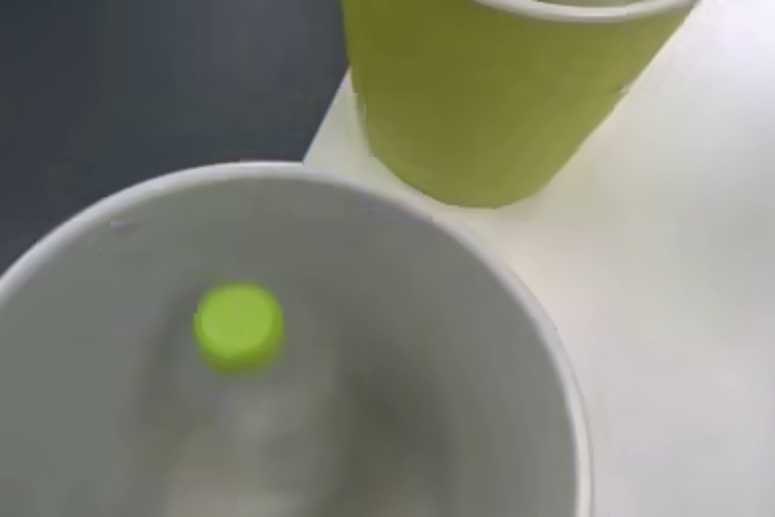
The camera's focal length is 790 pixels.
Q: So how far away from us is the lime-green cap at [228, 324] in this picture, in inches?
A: roughly 11.9 inches
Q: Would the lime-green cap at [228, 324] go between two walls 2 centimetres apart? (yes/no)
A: no
